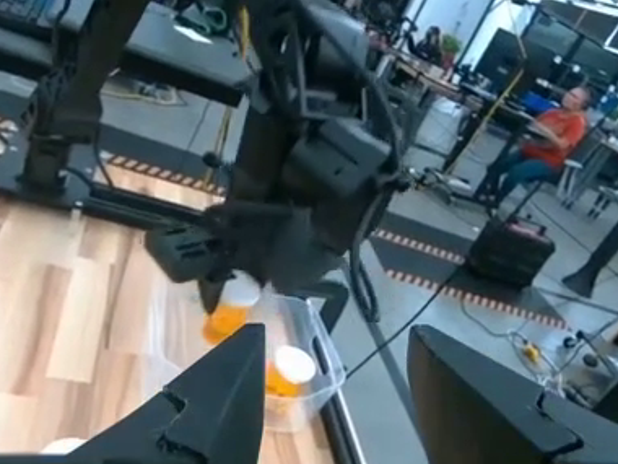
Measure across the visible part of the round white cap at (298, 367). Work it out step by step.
Actual span: about 4.7 cm
Opposite edges: (274, 355), (315, 375)
Apparent span = sqrt((315 - 274)^2 + (375 - 355)^2) = 46 px
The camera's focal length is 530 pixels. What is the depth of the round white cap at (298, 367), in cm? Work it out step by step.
Distance from the camera = focal length * actual span / apparent span = 530 * 4.7 / 46 = 54.2 cm
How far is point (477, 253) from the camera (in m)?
3.583
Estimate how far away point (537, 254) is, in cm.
358.5
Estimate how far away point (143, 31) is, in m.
1.189
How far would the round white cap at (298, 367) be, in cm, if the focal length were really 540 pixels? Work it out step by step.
Distance from the camera = focal length * actual span / apparent span = 540 * 4.7 / 46 = 55.2 cm
